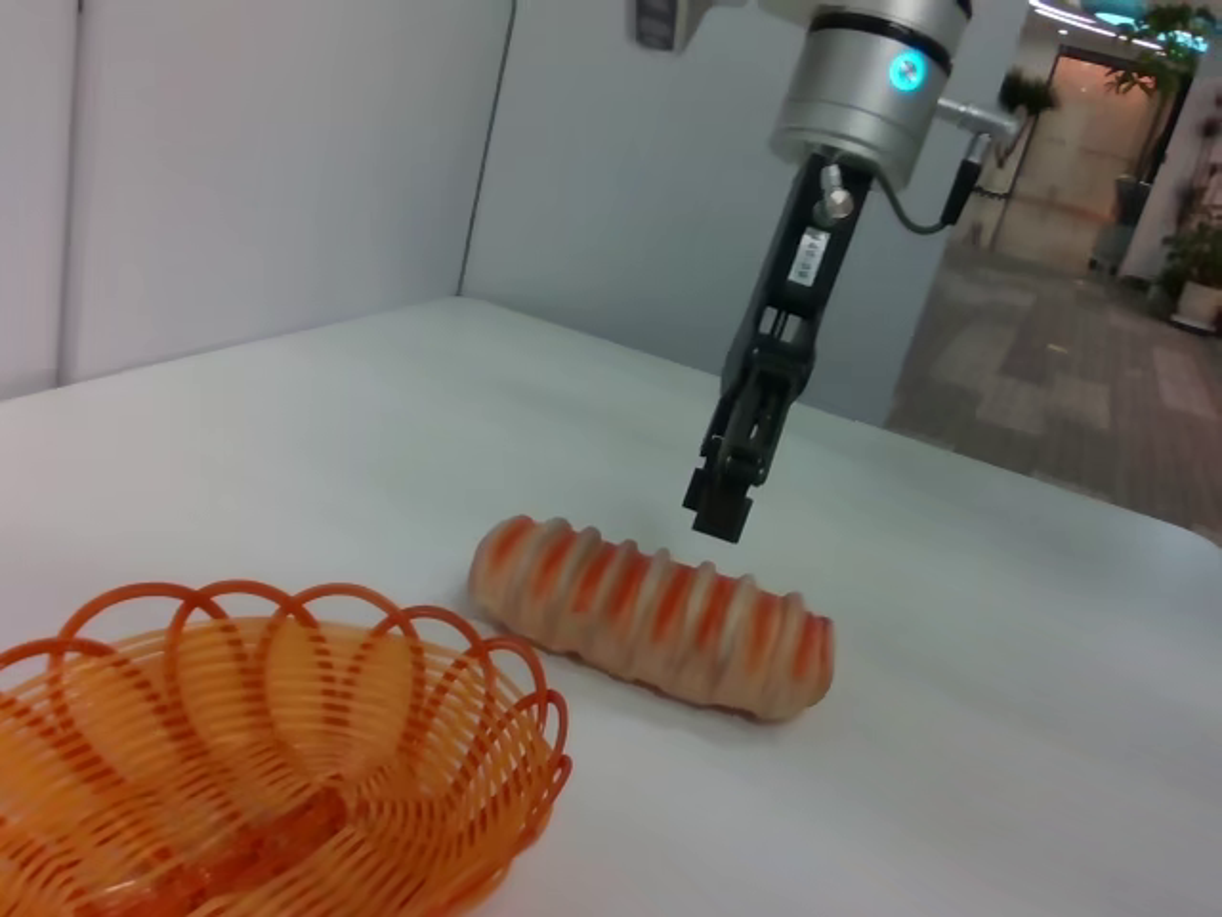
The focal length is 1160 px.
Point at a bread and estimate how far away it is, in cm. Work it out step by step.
Pixel: (690, 631)
Edges: (474, 557), (831, 676)
Apparent size = √((831 - 474)² + (676 - 557)²) = 376 px
True size ≈ 13.9 cm
Depth = focal length · true size / apparent size = 1160 · 13.9 / 376 = 42.9 cm
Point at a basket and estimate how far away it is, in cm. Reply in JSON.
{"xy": [281, 763], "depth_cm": 32.5}
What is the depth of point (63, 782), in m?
0.294
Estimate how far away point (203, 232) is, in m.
0.628
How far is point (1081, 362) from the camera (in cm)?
349.4
